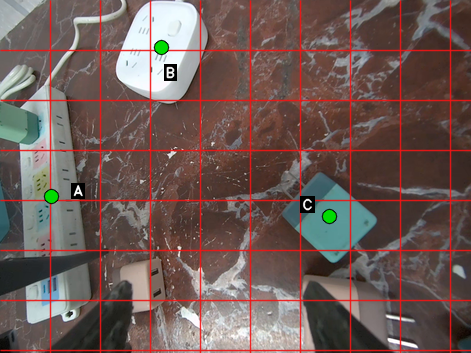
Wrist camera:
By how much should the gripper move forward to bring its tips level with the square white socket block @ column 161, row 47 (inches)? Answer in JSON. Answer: {"estimate_in": 7.6}
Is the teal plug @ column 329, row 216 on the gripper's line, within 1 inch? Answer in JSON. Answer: {"estimate": false}
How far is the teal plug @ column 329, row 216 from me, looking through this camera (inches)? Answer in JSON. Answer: {"estimate_in": 5.4}
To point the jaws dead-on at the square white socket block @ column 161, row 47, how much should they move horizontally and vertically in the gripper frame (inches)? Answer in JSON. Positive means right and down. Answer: {"right_in": -2.2, "down_in": -4.1}
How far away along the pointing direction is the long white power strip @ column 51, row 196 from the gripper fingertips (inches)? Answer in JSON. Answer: {"estimate_in": 6.4}
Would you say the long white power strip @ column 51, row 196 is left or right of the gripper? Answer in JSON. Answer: {"estimate": "left"}
